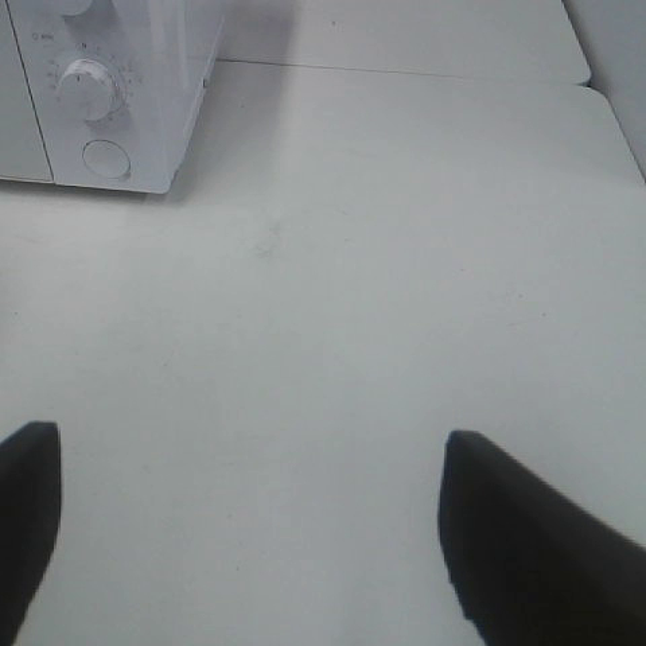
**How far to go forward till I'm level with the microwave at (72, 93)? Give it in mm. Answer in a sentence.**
Moving straight along its axis, the tool tip reaches the level of the microwave at (72, 93) after 376 mm.

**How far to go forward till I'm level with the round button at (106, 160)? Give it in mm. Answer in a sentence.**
Moving straight along its axis, the tool tip reaches the level of the round button at (106, 160) after 417 mm.

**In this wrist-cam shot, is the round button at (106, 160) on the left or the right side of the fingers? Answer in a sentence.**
With the gripper as reference, the round button at (106, 160) sits to the left.

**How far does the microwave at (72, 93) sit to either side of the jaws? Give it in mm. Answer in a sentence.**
The arm's lateral step to align the jaws with the microwave at (72, 93) is 118 mm to the left.

